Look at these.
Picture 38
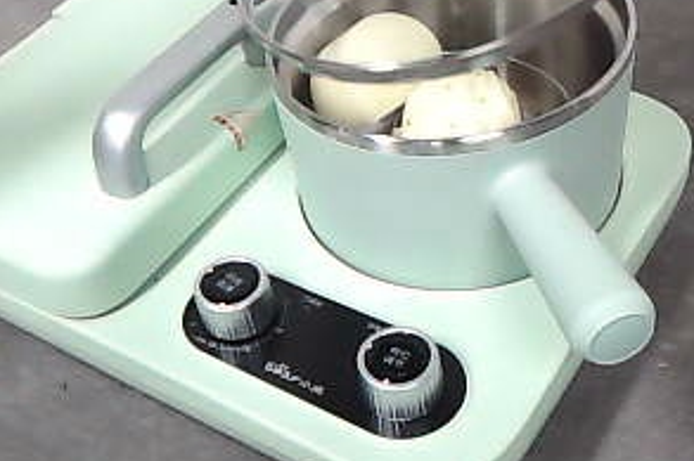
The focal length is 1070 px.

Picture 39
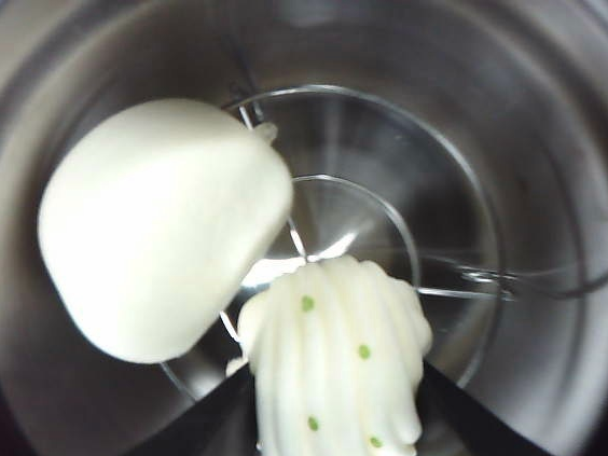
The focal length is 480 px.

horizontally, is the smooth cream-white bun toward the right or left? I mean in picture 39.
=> Left
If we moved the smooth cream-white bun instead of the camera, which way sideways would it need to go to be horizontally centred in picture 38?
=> Left
